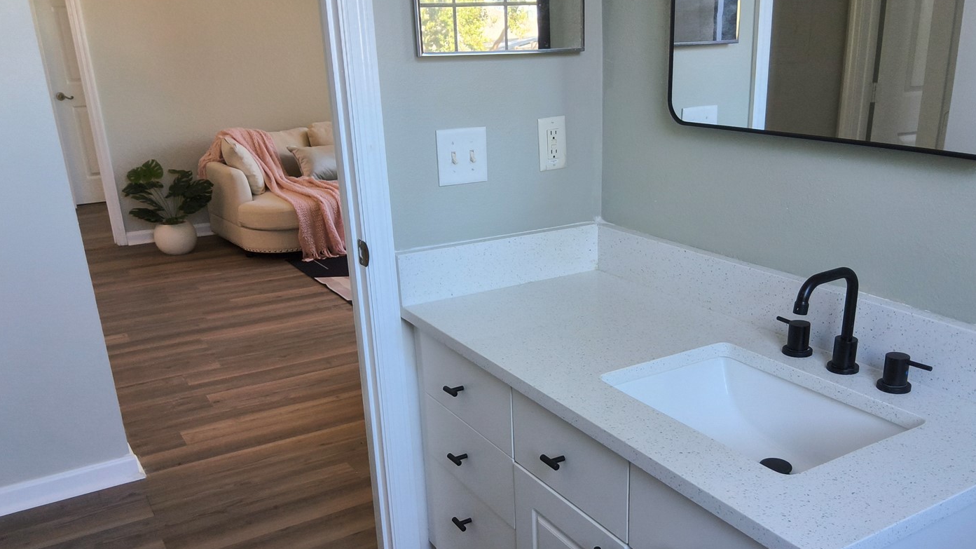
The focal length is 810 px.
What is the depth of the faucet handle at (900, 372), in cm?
130.2
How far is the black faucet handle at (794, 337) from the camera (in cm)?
148.8
